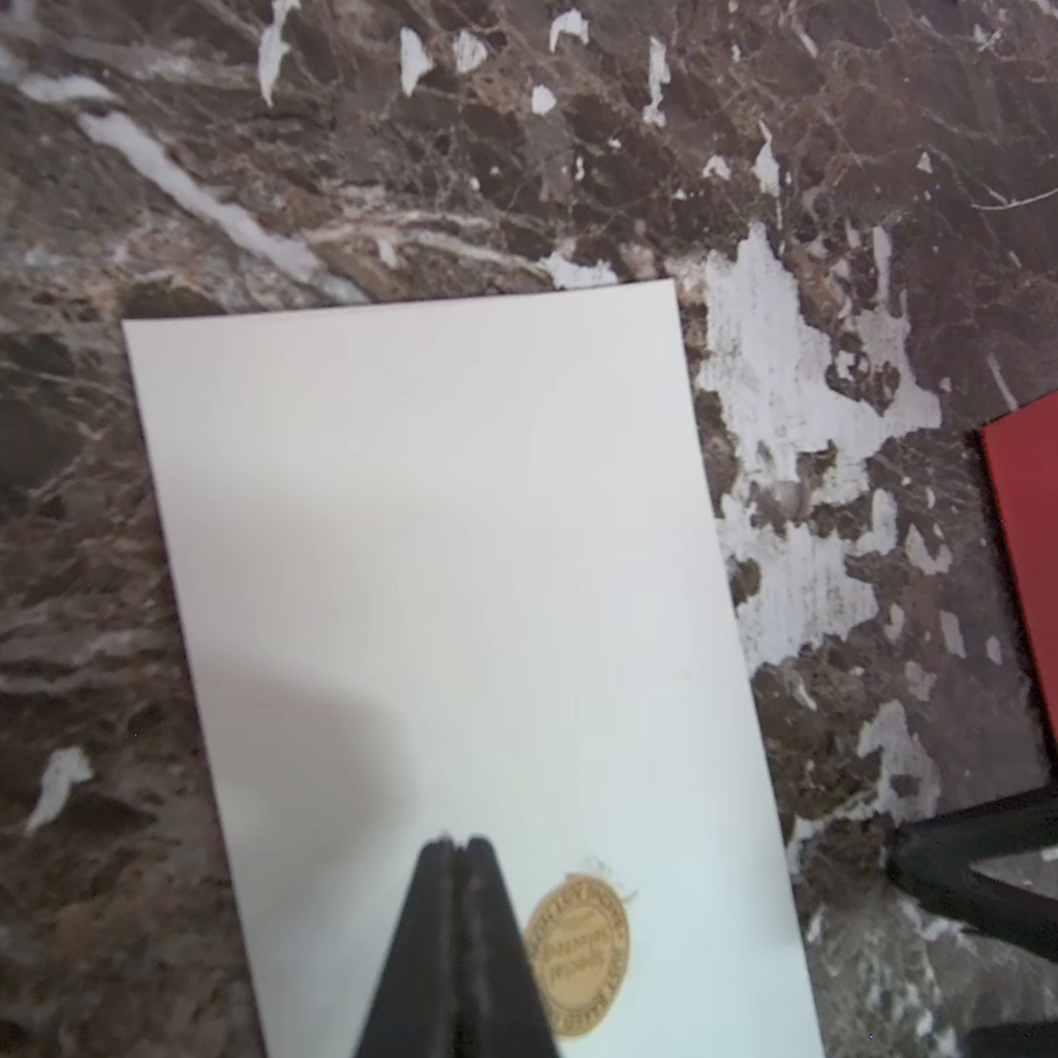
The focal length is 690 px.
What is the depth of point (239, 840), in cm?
10.3
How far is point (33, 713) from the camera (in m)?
0.093
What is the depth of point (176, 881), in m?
0.099
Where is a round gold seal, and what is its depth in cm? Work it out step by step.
Location: (574, 940)
Edge pixels: (560, 885), (603, 1018)
Size in the image = √((603 - 560)² + (1018 - 885)²) = 140 px
True size ≈ 2.5 cm
Depth = focal length · true size / size in the image = 690 · 2.5 / 140 = 12.3 cm
